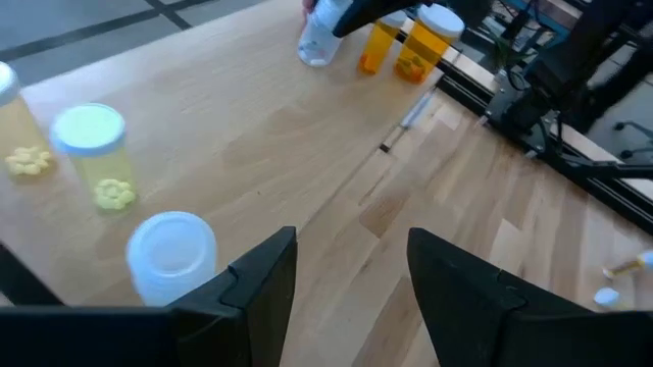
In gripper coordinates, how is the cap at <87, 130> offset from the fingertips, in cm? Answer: 11.3 cm left, then 3.0 cm up, then 4.2 cm forward
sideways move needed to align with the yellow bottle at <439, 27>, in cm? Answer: 9.2 cm right
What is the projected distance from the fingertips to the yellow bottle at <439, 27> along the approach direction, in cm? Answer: About 24.2 cm
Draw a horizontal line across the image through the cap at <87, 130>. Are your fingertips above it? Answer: No
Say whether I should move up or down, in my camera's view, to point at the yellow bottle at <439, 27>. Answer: Up
